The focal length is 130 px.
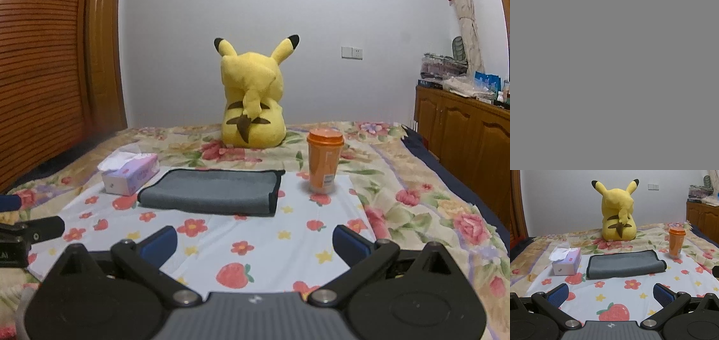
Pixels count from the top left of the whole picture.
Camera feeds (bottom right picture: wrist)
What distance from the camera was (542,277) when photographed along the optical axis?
0.464m

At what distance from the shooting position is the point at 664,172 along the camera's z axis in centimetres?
155.3

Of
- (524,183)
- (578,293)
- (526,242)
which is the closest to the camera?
(578,293)

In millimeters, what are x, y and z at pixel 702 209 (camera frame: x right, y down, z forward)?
(1196, -612, 1402)

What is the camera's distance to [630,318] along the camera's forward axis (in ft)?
0.952

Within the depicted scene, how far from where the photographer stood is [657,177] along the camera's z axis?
1.588 meters

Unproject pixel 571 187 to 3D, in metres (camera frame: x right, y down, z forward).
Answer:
(-0.578, -0.924, 1.556)

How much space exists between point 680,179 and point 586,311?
7.007ft

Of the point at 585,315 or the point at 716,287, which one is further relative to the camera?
the point at 716,287

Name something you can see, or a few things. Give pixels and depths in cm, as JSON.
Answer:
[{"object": "grey towel", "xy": [625, 265], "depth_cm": 49.9}, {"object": "tissue box", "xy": [567, 263], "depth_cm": 46.1}, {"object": "orange lidded cup", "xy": [676, 243], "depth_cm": 53.4}, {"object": "pale flower-and-strawberry cloth", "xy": [610, 296], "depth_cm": 37.1}, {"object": "yellow plush toy", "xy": [618, 212], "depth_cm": 79.4}]

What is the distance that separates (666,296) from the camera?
108 mm

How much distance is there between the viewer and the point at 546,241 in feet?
2.868

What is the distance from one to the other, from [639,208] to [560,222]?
3.806 ft

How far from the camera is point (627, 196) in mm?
769

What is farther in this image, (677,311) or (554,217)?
(554,217)

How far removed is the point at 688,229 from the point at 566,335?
1211 mm

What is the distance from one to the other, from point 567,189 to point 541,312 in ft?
6.080

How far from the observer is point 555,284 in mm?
425
